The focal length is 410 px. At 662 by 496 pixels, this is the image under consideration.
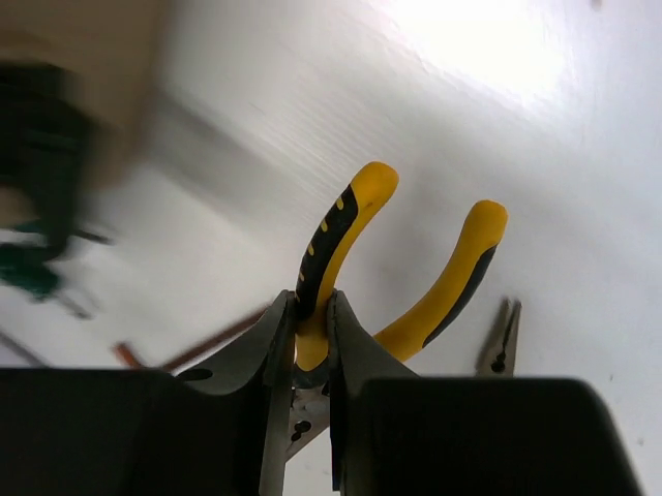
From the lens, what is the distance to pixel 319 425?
184 millimetres

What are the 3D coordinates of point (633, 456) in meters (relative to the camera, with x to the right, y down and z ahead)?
(0.204, 0.137, 0.271)

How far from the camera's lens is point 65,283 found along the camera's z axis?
367 mm

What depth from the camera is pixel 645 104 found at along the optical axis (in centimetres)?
20.5

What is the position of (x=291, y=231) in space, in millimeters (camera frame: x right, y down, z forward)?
(-28, -16, 288)

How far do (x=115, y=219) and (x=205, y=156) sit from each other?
106mm

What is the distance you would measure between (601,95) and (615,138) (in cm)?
2.4

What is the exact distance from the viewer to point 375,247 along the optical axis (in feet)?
0.898

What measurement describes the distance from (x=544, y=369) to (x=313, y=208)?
0.189 meters

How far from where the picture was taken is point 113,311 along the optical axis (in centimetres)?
36.8

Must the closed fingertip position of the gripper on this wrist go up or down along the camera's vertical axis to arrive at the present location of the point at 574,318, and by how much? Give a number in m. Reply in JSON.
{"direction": "down", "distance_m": 0.024}

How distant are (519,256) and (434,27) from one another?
5.60 inches

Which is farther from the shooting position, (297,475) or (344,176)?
(297,475)

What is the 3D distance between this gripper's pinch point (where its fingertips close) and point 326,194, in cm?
13.4

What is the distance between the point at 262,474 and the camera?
0.238 ft

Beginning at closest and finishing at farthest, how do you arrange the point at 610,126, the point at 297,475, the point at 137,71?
1. the point at 610,126
2. the point at 137,71
3. the point at 297,475

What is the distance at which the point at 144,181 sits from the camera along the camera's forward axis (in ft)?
1.014

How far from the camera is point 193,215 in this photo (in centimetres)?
30.7

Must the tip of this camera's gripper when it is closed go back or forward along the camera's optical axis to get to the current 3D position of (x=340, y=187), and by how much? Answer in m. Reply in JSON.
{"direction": "forward", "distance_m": 0.117}

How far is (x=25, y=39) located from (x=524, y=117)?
345mm

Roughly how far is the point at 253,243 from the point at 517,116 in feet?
0.626

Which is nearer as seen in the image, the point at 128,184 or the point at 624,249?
the point at 624,249

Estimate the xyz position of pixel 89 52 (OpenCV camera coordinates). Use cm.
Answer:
(-16.9, -14.2, 28.0)

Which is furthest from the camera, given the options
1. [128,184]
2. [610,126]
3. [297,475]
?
[297,475]

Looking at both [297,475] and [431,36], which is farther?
[297,475]

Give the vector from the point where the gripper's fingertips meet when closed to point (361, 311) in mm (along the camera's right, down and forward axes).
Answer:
(28, 25, 144)

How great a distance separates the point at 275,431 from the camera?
0.085 meters
